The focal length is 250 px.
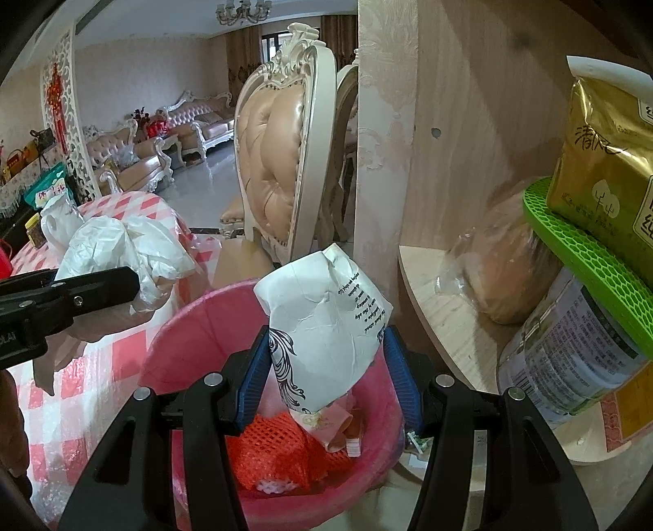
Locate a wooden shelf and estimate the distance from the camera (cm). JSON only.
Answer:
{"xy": [441, 306], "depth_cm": 21.5}

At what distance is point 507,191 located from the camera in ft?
0.653

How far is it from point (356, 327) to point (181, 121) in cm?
474.6

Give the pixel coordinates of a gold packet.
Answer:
(608,172)

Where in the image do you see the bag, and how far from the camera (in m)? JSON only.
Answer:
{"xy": [118, 249], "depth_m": 0.099}

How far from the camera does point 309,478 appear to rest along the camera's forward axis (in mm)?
206

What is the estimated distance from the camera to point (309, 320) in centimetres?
10.2

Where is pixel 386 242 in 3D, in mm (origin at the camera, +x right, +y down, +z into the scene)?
(74, -35, 318)

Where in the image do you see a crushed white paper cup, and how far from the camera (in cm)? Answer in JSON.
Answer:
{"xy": [327, 327], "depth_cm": 10.3}

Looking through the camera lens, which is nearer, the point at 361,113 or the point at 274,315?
the point at 274,315

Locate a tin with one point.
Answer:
(571,360)

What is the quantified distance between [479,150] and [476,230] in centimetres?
7.9

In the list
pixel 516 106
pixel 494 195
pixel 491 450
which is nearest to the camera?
pixel 491 450

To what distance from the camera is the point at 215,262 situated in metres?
0.703

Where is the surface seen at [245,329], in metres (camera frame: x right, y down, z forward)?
(-0.103, 0.074, 0.291)

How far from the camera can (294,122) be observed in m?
0.365

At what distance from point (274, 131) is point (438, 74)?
1.053ft

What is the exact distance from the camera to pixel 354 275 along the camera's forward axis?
0.382 feet

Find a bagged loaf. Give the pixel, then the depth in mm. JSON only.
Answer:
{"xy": [502, 270], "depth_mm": 172}

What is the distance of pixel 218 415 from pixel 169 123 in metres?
4.515

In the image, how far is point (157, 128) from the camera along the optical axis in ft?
8.283

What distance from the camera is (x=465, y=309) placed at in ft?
0.692

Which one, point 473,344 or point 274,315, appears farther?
point 473,344
